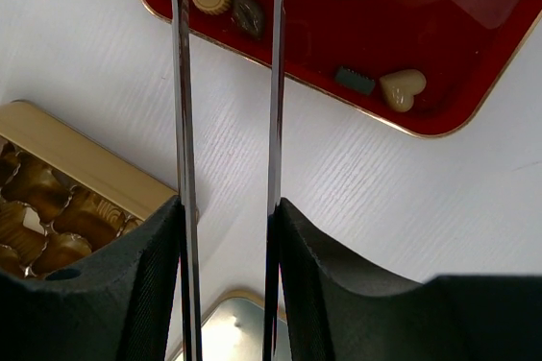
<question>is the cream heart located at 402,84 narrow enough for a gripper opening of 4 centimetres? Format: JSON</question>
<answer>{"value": true}</answer>
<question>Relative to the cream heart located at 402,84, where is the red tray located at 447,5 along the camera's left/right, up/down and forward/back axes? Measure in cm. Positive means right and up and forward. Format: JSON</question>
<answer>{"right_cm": 2.6, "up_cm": 4.9, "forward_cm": -0.8}</answer>
